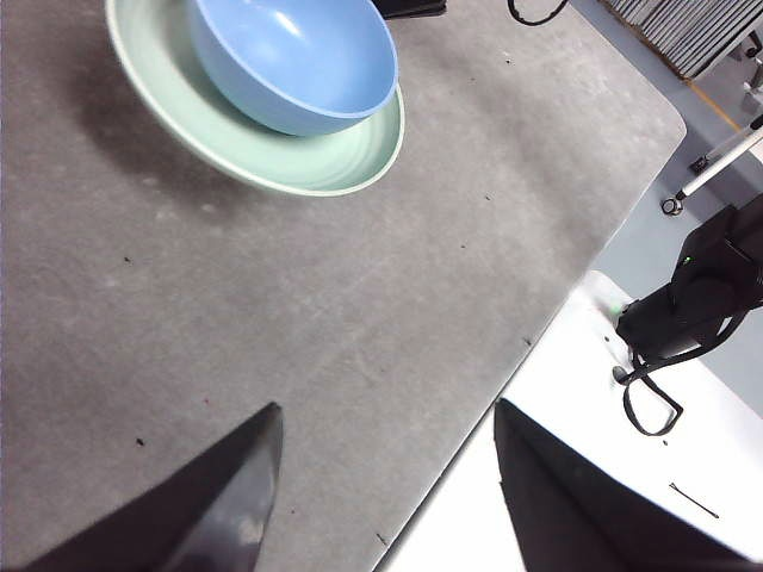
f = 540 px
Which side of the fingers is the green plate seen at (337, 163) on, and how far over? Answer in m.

Just about 0.042 meters to the left.

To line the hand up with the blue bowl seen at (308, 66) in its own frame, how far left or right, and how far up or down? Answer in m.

The gripper should go 0.068 meters to the left and 0.085 meters up.

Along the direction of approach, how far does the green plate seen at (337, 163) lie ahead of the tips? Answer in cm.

Still 32.9 centimeters.

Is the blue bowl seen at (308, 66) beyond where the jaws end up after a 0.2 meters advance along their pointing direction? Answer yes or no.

yes

